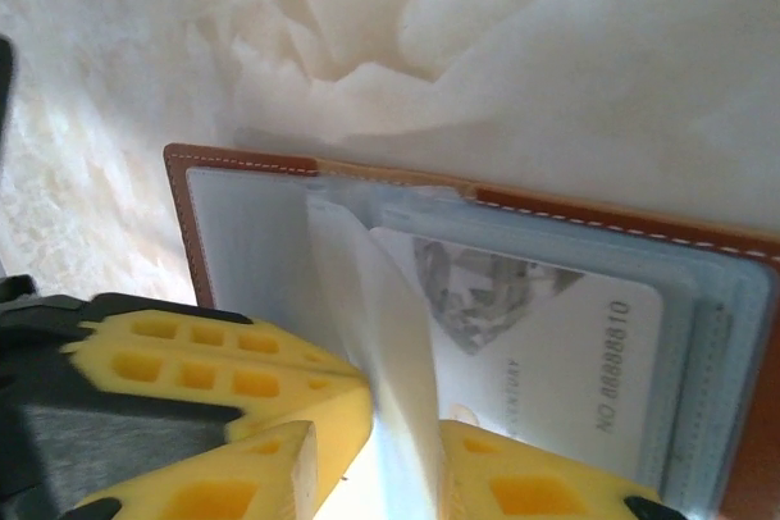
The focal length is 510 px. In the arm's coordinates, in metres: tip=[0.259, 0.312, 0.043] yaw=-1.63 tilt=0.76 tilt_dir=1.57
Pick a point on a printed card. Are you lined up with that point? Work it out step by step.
Printed card: pixel (537, 325)
Where the gripper would land if it went straight down: (446, 382)
Offset right in the picture ≈ 0.016 m
Offset up in the picture ≈ 0.021 m
Picture right, in the arm's axes = (cos(yaw), sin(yaw)) = (cos(-1.63), sin(-1.63)) = (-0.059, -0.998)
Picture up, in the arm's axes = (-sin(yaw), cos(yaw)) = (0.998, -0.059)
Move = offset right × picture right + offset up × picture up = 0.016 × (-0.059, -0.998) + 0.021 × (0.998, -0.059) = (0.020, -0.017) m
Goal = tip + move = (0.259, 0.312) + (0.020, -0.017) = (0.279, 0.295) m
Distance to move = √(0.020² + (-0.017)²) = 0.026 m
Lined up (within 0.02 m)? 0.026 ≥ 0.02, so no
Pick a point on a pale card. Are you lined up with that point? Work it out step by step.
Pale card: pixel (377, 325)
Where the gripper would land if it went straight down: (446, 382)
Offset right in the picture ≈ -0.021 m
Offset up in the picture ≈ 0.004 m
Picture right, in the arm's axes = (cos(yaw), sin(yaw)) = (cos(-1.63), sin(-1.63)) = (-0.059, -0.998)
Picture up, in the arm's axes = (-sin(yaw), cos(yaw)) = (0.998, -0.059)
Move = offset right × picture right + offset up × picture up = -0.021 × (-0.059, -0.998) + 0.004 × (0.998, -0.059) = (0.005, 0.021) m
Goal = tip + move = (0.259, 0.312) + (0.005, 0.021) = (0.264, 0.333) m
Distance to move = √(0.005² + 0.021²) = 0.022 m
Lined up (within 0.02 m)? 0.022 ≥ 0.02, so no
